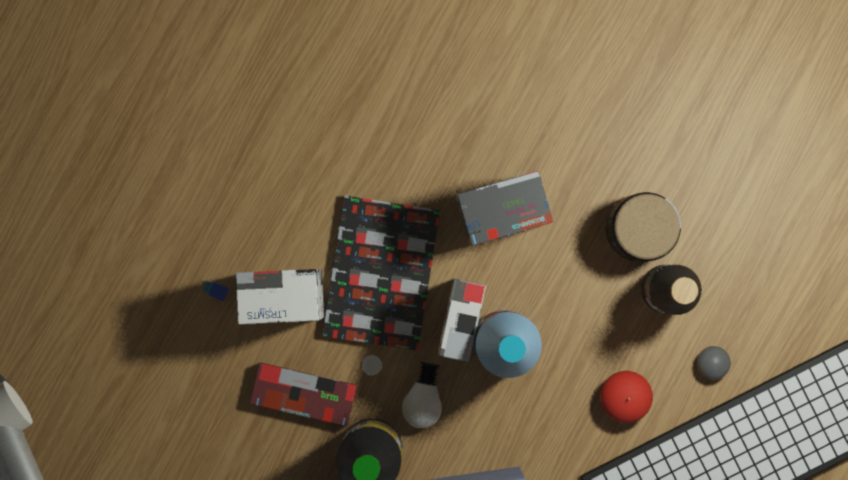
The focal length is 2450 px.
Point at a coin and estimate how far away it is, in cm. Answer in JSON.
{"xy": [371, 365], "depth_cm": 302.8}
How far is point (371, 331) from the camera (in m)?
3.014
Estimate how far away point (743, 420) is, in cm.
301.3
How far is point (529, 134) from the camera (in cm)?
303.3
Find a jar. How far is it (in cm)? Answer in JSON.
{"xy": [643, 227], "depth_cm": 290.9}
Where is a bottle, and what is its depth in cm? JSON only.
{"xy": [370, 451], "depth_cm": 278.9}
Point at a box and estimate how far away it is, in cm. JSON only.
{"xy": [504, 208], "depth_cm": 286.1}
